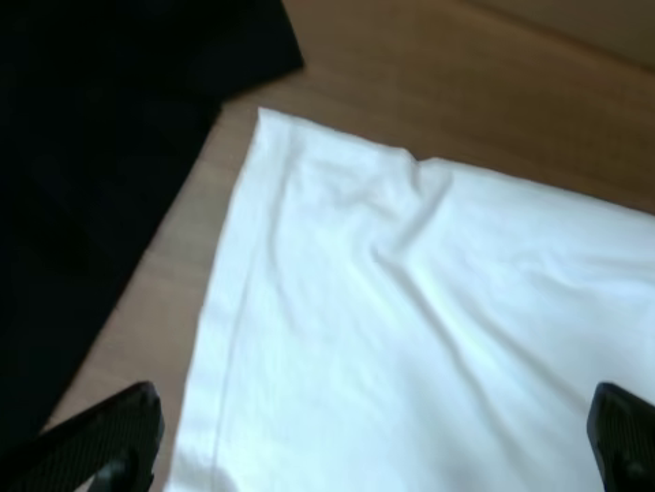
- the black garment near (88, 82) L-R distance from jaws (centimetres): left 19.4
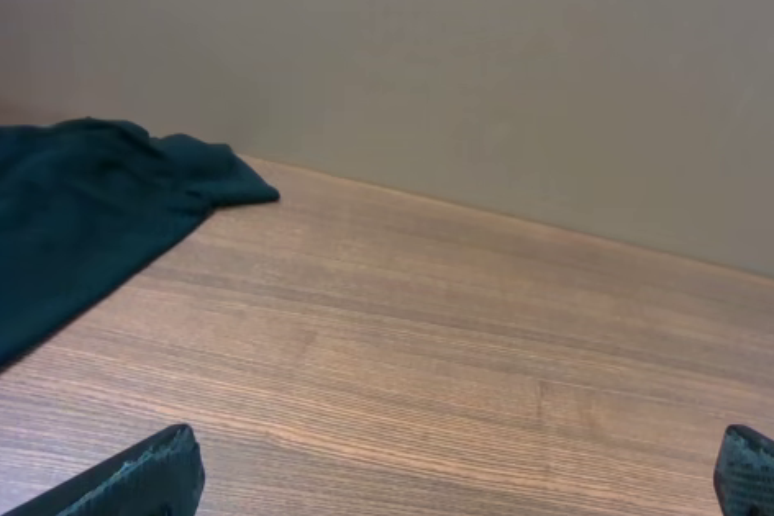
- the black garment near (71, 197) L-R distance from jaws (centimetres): left 30.1
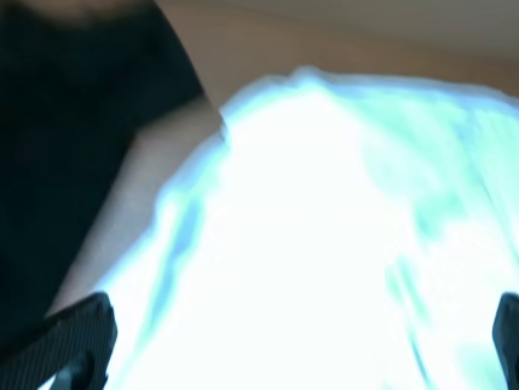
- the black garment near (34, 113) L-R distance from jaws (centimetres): left 22.5
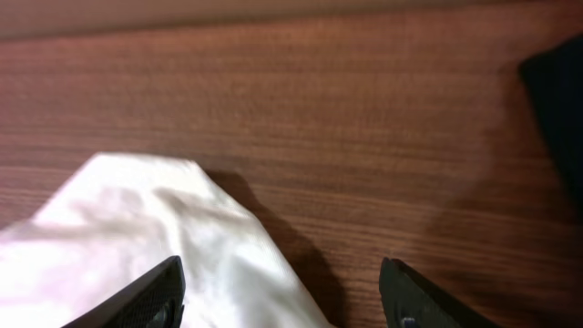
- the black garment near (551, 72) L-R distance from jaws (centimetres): right 11.2
